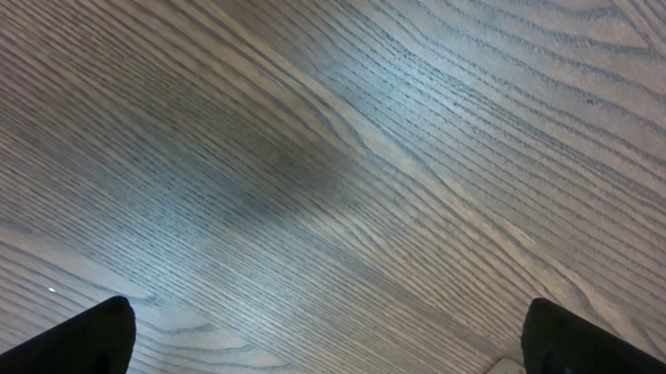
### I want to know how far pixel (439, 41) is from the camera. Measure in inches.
7.6

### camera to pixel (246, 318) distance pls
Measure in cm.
23.6

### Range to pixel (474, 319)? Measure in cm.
25.3

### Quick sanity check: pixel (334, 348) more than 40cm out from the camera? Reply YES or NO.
NO

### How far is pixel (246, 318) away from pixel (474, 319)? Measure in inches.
6.0

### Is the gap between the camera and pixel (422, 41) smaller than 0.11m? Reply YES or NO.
NO

